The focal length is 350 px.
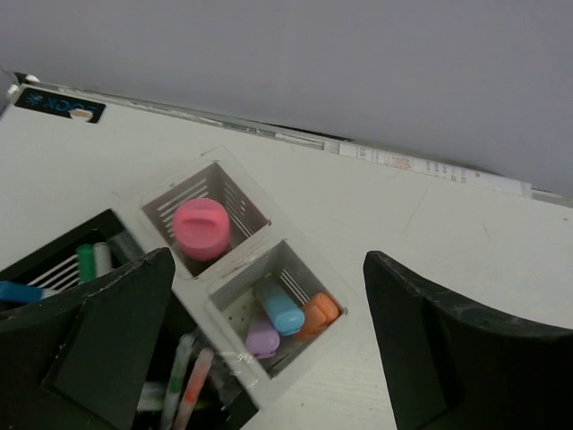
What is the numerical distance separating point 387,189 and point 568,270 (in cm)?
26.1

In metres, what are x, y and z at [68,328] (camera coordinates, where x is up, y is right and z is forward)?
(-0.025, -0.048, 0.079)

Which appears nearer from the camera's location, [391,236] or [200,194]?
[200,194]

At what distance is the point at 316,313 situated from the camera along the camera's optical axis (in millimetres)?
264

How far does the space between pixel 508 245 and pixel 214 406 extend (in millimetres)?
426

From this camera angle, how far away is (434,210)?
47.2 cm

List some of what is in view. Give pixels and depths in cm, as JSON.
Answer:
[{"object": "black container", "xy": [54, 265], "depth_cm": 26.2}, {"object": "lilac block", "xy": [262, 339], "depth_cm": 24.4}, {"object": "pink-capped cylinder", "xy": [202, 228], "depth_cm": 25.4}, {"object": "light-blue block", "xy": [284, 310], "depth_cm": 26.1}]

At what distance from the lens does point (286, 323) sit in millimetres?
254

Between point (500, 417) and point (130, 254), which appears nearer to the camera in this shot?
point (500, 417)

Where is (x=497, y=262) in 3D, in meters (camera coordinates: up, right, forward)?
(-0.057, 0.282, 0.452)

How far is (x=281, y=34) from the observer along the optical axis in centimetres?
38.3

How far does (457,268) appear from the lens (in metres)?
0.440

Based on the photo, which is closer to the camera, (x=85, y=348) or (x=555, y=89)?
(x=85, y=348)

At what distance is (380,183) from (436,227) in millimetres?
92

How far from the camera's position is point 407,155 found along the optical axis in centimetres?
52.9

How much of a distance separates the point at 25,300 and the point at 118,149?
0.247 meters

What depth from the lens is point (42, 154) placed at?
1.402 ft

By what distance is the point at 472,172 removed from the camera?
0.522 meters
